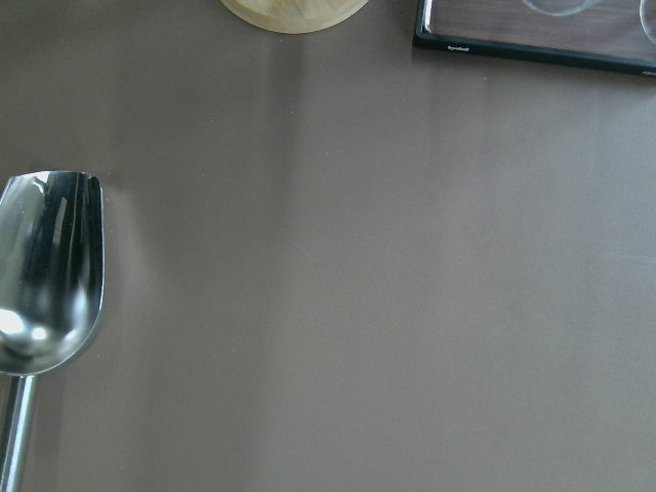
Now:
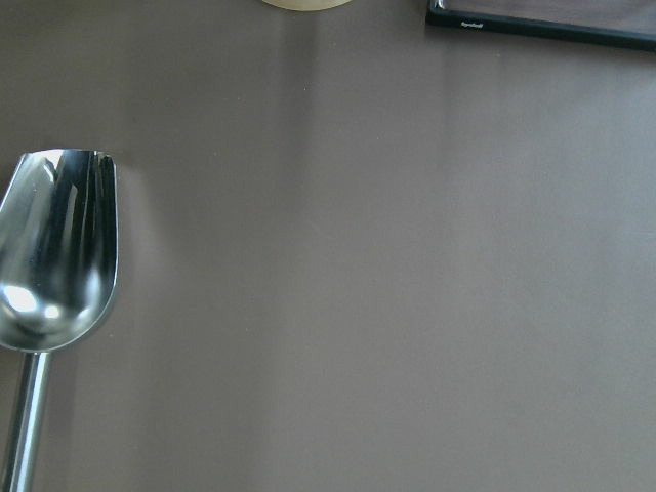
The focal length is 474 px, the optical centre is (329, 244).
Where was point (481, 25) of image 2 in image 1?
[467, 48]
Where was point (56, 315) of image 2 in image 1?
[44, 336]
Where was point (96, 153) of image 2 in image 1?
[84, 174]
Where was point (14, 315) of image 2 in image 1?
[2, 337]
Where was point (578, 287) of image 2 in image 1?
[563, 309]
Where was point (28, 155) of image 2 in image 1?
[15, 178]
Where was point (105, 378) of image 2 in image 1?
[91, 400]
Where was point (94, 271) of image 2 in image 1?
[81, 292]
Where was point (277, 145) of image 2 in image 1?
[264, 167]
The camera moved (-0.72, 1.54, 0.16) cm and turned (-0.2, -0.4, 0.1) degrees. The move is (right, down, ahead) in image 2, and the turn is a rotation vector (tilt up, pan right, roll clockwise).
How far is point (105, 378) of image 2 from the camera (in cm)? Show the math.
Same point in image 1: (91, 400)
Lens distortion: small
With the camera's turn undone = (91, 400) rotated by (0.2, 0.4, -0.1) degrees = (96, 398)
Shift in y = 398 - 378 = 20 px
Pixels from centre = 398 - 244 = 154 px
Depth = (focal length × move down - pixels from centre × move ahead) / shift = (474 × 1.54 - 154 × 0.16) / 20 = (729.96 - 24.64) / 20 = 705.32 / 20 = 35.3 cm
